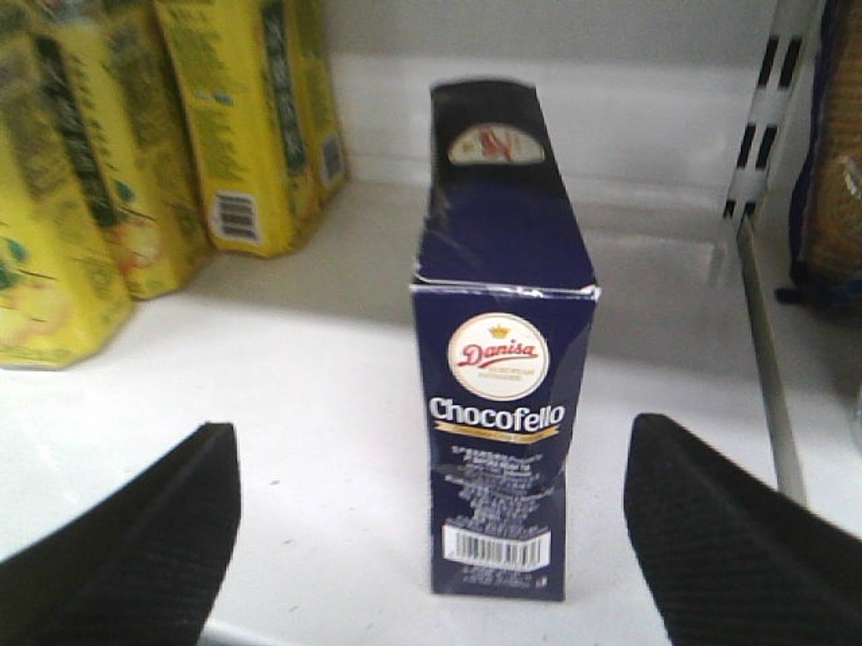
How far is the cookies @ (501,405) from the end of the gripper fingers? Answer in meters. 0.050 m
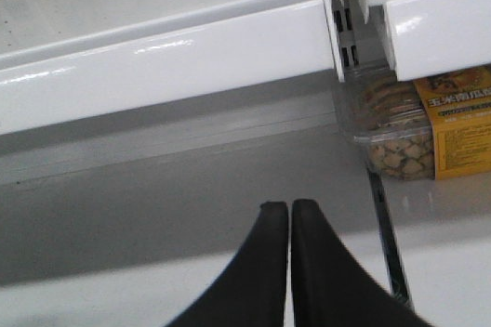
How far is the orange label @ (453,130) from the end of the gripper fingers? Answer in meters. 0.344 m
